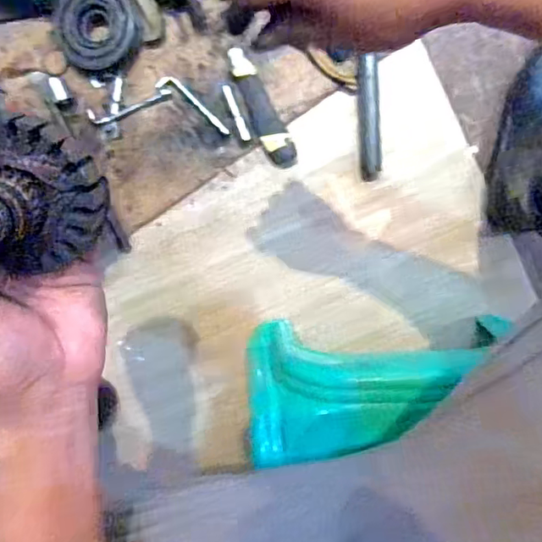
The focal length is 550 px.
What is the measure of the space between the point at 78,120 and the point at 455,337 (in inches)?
23.00

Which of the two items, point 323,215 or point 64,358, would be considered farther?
point 323,215

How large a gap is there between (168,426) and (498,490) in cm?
50.2

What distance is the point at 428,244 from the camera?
73.7 centimetres

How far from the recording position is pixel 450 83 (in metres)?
0.726

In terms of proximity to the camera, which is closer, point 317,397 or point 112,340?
point 317,397

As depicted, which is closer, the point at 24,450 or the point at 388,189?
the point at 24,450

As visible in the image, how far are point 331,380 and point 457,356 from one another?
0.421 feet

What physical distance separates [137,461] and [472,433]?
522 millimetres

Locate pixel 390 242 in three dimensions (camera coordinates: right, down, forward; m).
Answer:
(0.154, -0.037, 0.739)

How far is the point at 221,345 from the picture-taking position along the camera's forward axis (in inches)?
31.10

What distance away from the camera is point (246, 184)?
749mm

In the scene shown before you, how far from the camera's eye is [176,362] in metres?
0.786

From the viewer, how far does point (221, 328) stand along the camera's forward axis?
788 millimetres

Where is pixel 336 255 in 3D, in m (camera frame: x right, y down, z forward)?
(0.086, -0.021, 0.758)

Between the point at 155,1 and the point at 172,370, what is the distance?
1.643 feet

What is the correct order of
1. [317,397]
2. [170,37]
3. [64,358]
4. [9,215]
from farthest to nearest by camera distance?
[170,37]
[317,397]
[64,358]
[9,215]

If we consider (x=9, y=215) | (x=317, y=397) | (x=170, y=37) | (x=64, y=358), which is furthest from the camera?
(x=170, y=37)

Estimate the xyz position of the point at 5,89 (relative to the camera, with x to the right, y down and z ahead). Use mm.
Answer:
(-375, -256, 748)

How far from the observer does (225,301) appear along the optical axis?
783 millimetres

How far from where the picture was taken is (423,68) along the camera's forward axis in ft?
2.362

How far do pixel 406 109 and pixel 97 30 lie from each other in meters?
0.414

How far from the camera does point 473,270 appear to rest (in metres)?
0.747
